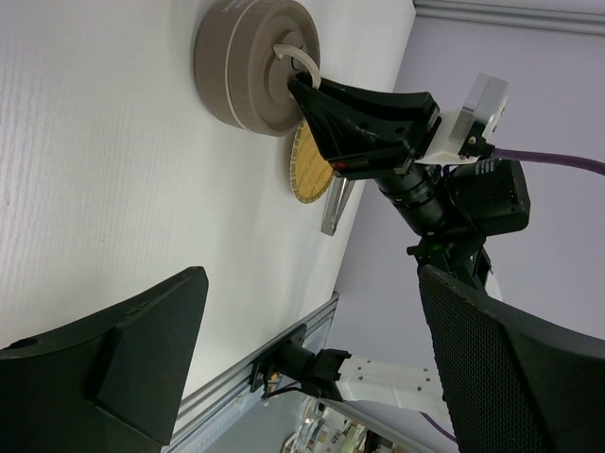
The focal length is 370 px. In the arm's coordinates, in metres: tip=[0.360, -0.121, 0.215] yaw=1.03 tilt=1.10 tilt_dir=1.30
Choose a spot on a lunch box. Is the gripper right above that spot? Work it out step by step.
Lunch box: pixel (236, 67)
Where the gripper would land: (28, 171)
Error right in the image ~ 0.150 m
Error up in the image ~ 0.035 m
Image right, in the arm's axes = (cos(yaw), sin(yaw)) = (cos(1.03), sin(1.03)) = (0.515, 0.857)
Image up, in the arm's axes = (-sin(yaw), cos(yaw)) = (-0.857, 0.515)
Move = error right * image right + error up * image up = 0.150 * (0.515, 0.857) + 0.035 * (-0.857, 0.515) = (0.047, 0.147) m
New position = tip + move = (0.360, -0.121) + (0.047, 0.147) = (0.407, 0.026) m
Length of the move = sqrt(0.047**2 + 0.147**2) = 0.154 m
Lined up (within 0.02 m)? 0.154 >= 0.02, so no
